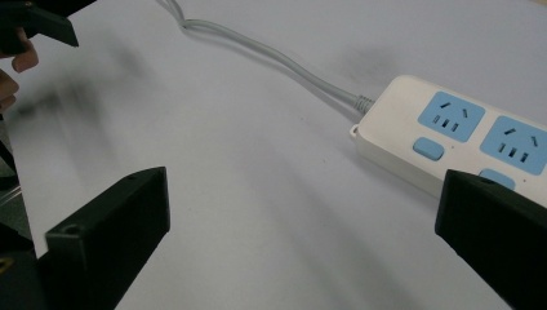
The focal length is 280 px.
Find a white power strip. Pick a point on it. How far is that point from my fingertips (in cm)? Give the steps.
Where the fingertips would meet: pixel (295, 176), depth ≈ 11.2 cm
White power strip: pixel (427, 132), depth ≈ 19.2 cm
Ahead = object depth - fingertip depth = 19.2 - 11.2 = 8.0 cm
Right of the fingertips ≈ 9.8 cm
Down from the fingertips ≈ -2.4 cm
Distance = √(ahead² + right² + down²) = √(8.0² + 9.8² + (-2.4)²) = 12.9 cm
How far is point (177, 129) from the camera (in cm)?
27.9
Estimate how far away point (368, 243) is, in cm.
19.2
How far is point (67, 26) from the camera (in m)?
0.26
